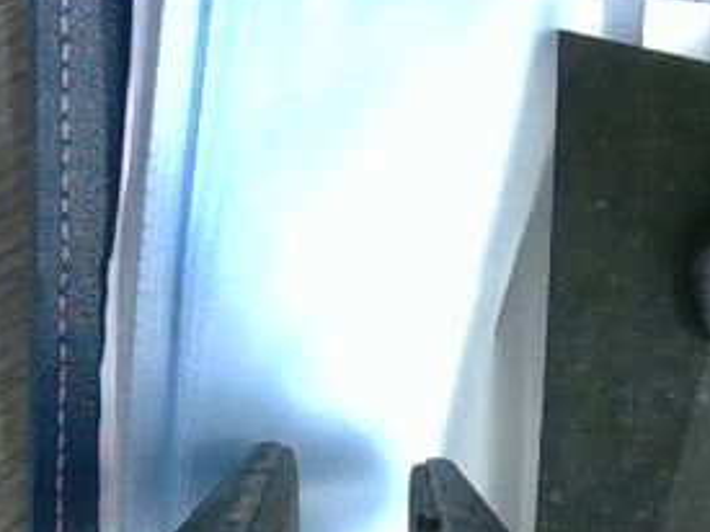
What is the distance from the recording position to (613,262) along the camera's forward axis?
6.43 inches

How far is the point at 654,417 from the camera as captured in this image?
0.542 feet

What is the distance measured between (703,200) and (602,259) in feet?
0.056

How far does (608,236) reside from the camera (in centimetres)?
16.3

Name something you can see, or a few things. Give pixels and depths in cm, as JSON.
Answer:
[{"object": "card holder", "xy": [357, 182], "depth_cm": 15.2}, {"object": "dark credit card", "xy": [664, 262], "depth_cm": 16.4}]

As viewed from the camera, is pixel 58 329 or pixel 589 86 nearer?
pixel 58 329

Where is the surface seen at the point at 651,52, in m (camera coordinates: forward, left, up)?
(0.163, -0.043, 0.031)

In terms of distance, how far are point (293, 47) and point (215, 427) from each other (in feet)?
0.165

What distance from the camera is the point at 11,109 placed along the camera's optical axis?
0.138 metres

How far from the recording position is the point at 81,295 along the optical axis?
0.457 feet

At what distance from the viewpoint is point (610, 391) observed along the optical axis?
16.5 centimetres

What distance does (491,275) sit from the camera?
0.163 meters

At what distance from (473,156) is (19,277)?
0.064m

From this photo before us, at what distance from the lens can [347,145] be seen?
0.492ft

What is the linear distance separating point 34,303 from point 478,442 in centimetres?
6.9

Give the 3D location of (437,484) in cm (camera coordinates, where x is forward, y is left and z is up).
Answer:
(12.6, -0.9, -2.5)
